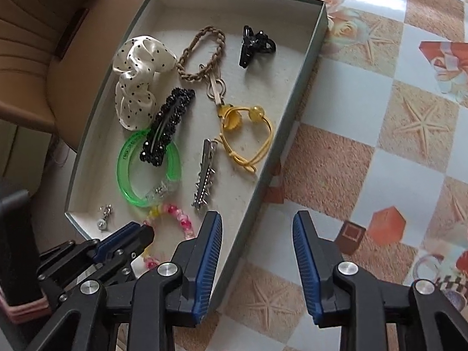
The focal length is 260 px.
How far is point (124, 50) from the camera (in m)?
0.237
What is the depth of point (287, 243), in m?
0.209
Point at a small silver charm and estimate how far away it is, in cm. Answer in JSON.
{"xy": [106, 209], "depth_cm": 26.6}
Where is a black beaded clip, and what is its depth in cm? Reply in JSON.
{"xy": [166, 120], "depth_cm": 23.8}
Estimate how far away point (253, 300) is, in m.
0.209
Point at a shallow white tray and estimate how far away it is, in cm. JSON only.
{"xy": [173, 13], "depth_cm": 27.7}
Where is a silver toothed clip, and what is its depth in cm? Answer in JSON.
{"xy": [206, 172], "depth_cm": 22.7}
